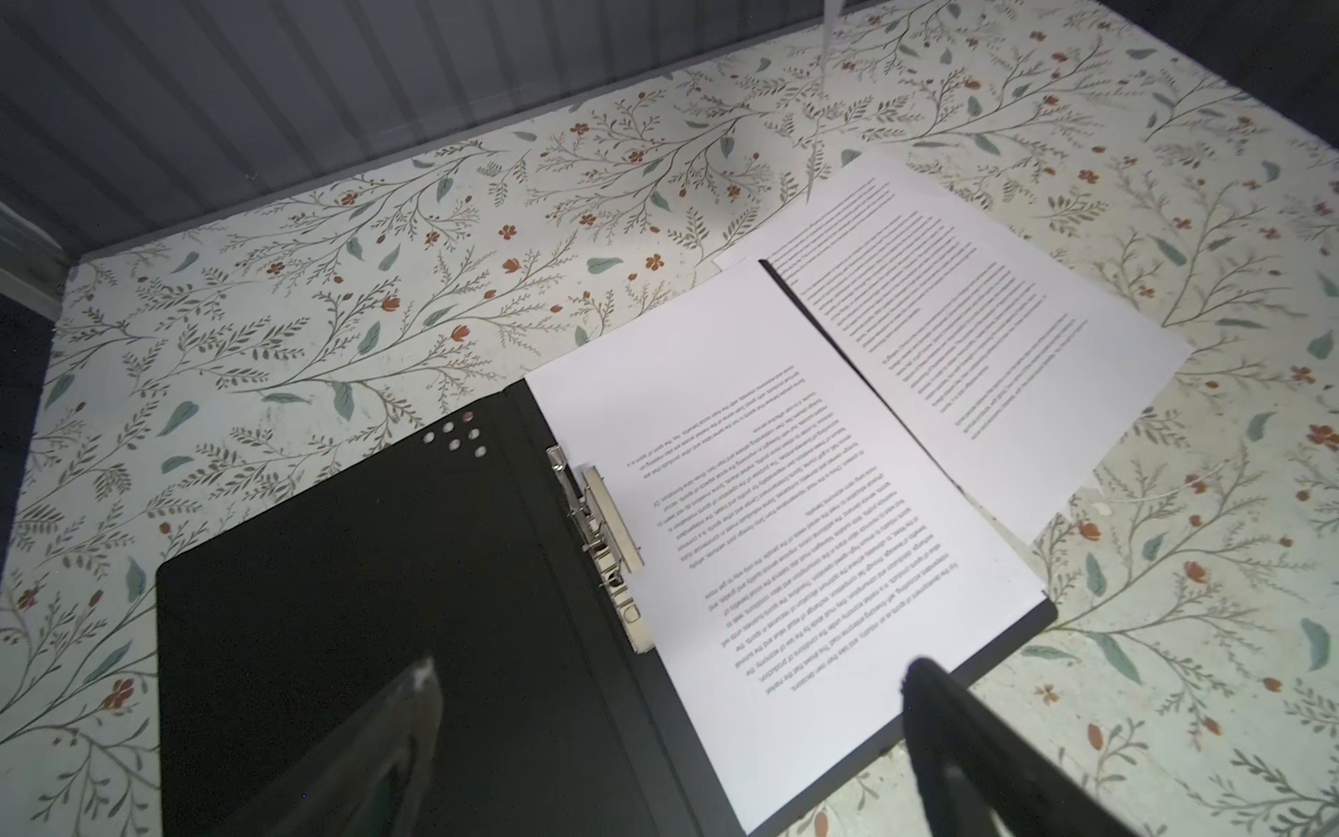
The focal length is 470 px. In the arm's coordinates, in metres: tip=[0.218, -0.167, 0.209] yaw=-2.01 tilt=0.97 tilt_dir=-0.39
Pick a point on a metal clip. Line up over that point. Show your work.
Metal clip: at (593, 510)
Going straight down, the gripper lands at: (687, 692)
Gap right in the image: about -0.060 m
Gap up in the image: about 0.099 m
Image right, in the arm's axes = (cos(yaw), sin(yaw)) = (cos(-2.01), sin(-2.01)) = (-0.425, -0.905)
Image up, in the arm's axes = (-sin(yaw), cos(yaw)) = (0.905, -0.425)
Move = gap right * image right + gap up * image up = -0.060 * (-0.425, -0.905) + 0.099 * (0.905, -0.425) = (0.115, 0.012) m
Goal = tip + move = (0.218, -0.167) + (0.115, 0.012) = (0.333, -0.155) m
Distance to move = sqrt(0.115^2 + 0.012^2) = 0.116 m
Lined up already (within 0.02 m)? 0.116 >= 0.02, so no
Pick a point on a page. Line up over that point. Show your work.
Page: at (825, 568)
Going straight down, the gripper lands at: (687, 692)
Gap right in the image: about 0.087 m
Gap up in the image: about 0.063 m
Image right, in the arm's axes = (cos(yaw), sin(yaw)) = (cos(-2.01), sin(-2.01)) = (-0.425, -0.905)
Image up, in the arm's axes = (-sin(yaw), cos(yaw)) = (0.905, -0.425)
Move = gap right * image right + gap up * image up = 0.087 * (-0.425, -0.905) + 0.063 * (0.905, -0.425) = (0.020, -0.106) m
Goal = tip + move = (0.218, -0.167) + (0.020, -0.106) = (0.238, -0.273) m
Distance to move = sqrt(0.020^2 + (-0.106)^2) = 0.108 m
Lined up already (within 0.02 m)? 0.108 >= 0.02, so no
